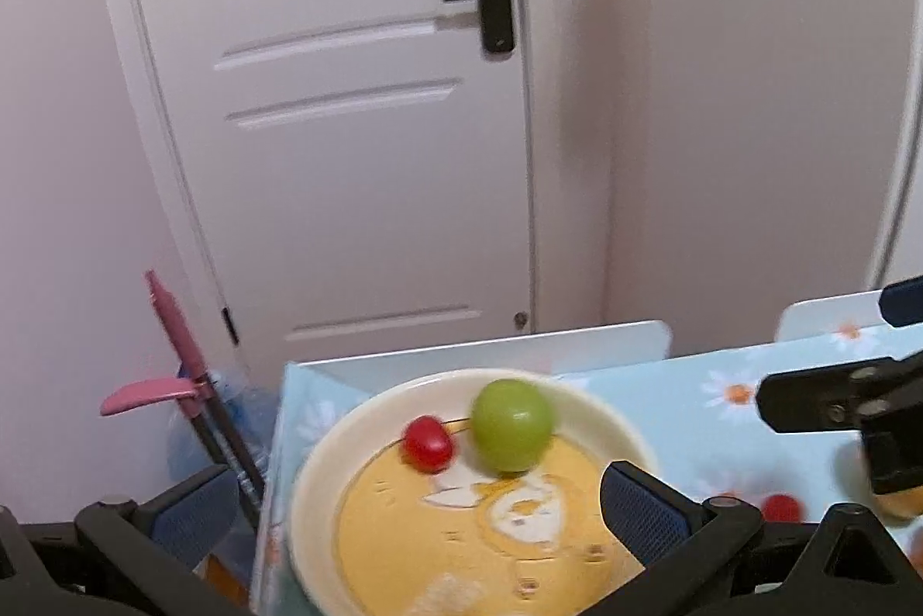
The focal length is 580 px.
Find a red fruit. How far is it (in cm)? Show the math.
Pixel: (428, 450)
Edges: (407, 425), (447, 466)
Apparent span = sqrt((447 - 407)**2 + (466 - 425)**2) = 57 px
Real span ~ 3.4 cm
Depth = focal length * real span / apparent span = 580 * 3.4 / 57 = 34.6 cm
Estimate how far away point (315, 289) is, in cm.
136.5
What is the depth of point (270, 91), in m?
1.074
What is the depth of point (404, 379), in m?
0.392
